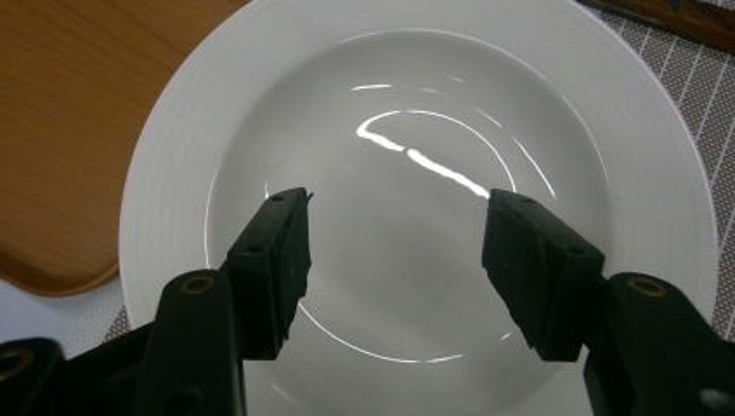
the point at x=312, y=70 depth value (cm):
15.9
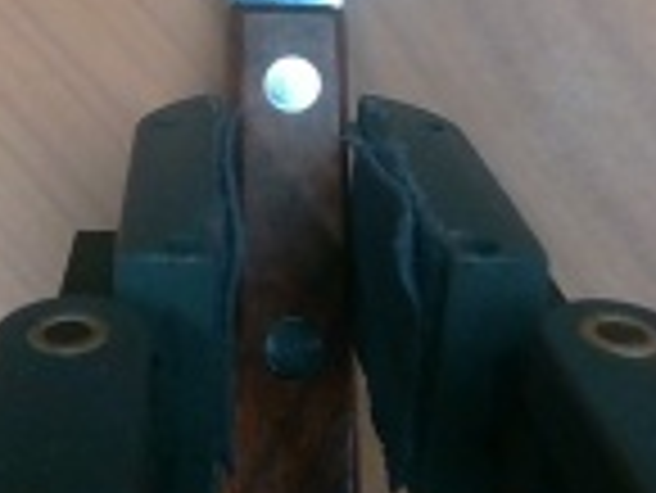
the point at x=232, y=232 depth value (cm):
8.3
